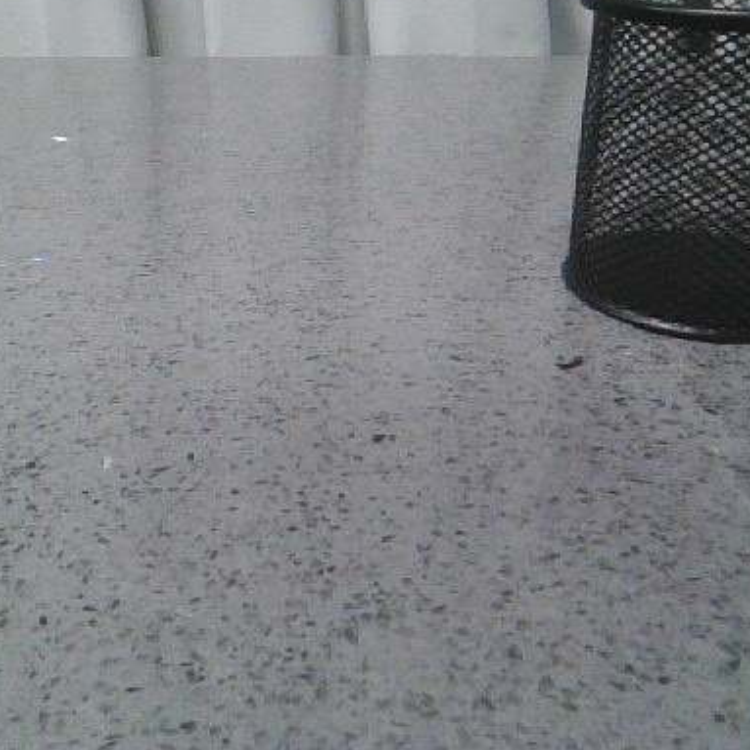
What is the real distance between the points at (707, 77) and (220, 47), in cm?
46.4
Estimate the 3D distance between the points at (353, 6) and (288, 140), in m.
0.11
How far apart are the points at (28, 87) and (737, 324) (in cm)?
57.9
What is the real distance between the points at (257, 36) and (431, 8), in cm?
12.2
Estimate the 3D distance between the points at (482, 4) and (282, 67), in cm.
14.4
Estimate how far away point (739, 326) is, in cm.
28.6
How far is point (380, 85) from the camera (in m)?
0.69
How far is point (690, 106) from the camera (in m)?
0.27
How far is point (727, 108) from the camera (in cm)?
26.2
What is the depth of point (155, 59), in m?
0.71
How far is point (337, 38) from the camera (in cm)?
68.5
